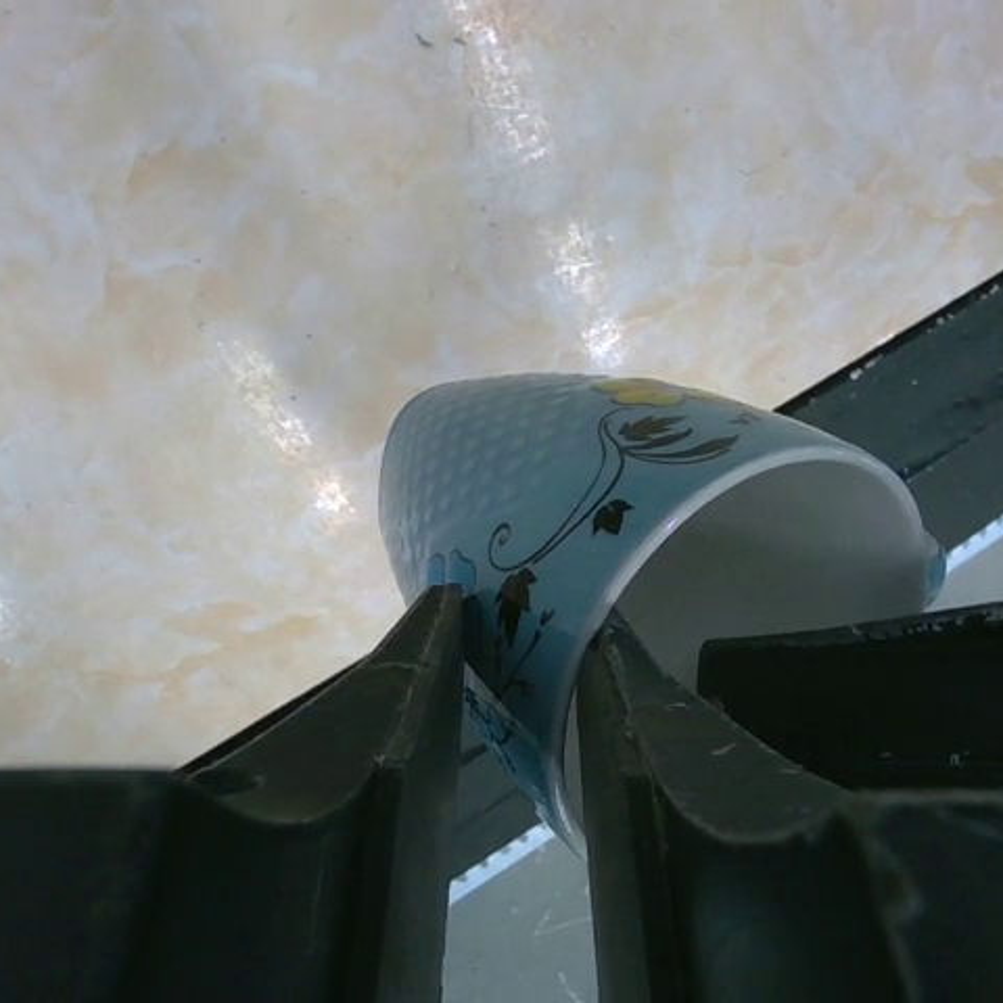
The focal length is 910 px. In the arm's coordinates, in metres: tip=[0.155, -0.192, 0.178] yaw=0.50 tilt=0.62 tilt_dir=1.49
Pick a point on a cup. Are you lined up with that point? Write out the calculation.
Cup: pixel (584, 492)
Going straight down, the gripper lands at: (516, 618)
Offset right in the image ~ 0.008 m
Offset up in the image ~ 0.023 m
Image right, in the arm's axes = (cos(yaw), sin(yaw)) = (cos(0.50), sin(0.50)) = (0.878, 0.479)
Image up, in the arm's axes = (-sin(yaw), cos(yaw)) = (-0.479, 0.878)
Move = offset right * image right + offset up * image up = 0.008 * (0.878, 0.479) + 0.023 * (-0.479, 0.878) = (-0.004, 0.024) m
New position = tip + move = (0.155, -0.192) + (-0.004, 0.024) = (0.151, -0.168) m
Length of the move = sqrt((-0.004)**2 + 0.024**2) = 0.024 m
Lined up (within 0.02 m)? 0.024 >= 0.02, so no
